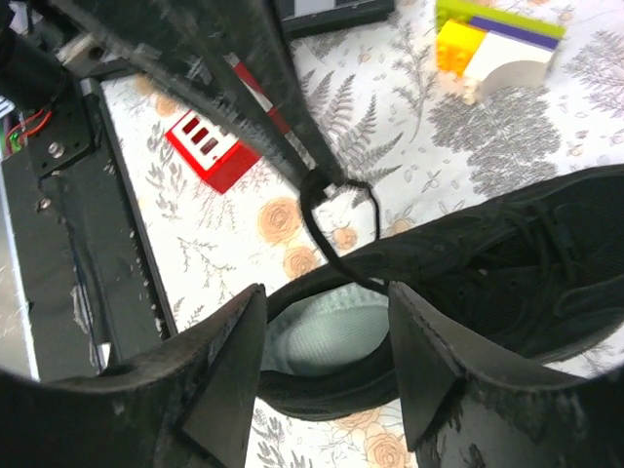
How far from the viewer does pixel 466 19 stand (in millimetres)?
313

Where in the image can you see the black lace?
[321, 244]

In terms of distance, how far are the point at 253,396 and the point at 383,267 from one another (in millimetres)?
107

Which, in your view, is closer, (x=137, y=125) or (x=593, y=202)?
(x=593, y=202)

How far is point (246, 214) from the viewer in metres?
0.355

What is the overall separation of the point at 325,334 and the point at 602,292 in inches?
6.04

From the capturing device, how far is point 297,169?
120mm

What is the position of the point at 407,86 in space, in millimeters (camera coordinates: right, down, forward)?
(78, -121, 344)

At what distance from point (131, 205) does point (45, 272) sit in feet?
0.328

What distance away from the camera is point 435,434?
8.3 centimetres

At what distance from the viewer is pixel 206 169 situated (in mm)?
339

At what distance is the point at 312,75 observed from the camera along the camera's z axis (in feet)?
1.227

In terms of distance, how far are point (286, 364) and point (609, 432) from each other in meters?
0.233

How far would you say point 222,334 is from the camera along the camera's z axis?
0.317 ft

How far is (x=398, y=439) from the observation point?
0.276 meters

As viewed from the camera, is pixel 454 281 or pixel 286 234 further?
pixel 286 234

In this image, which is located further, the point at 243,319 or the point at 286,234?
the point at 286,234

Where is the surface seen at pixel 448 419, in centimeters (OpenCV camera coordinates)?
(2.4, 3.3, 7.4)
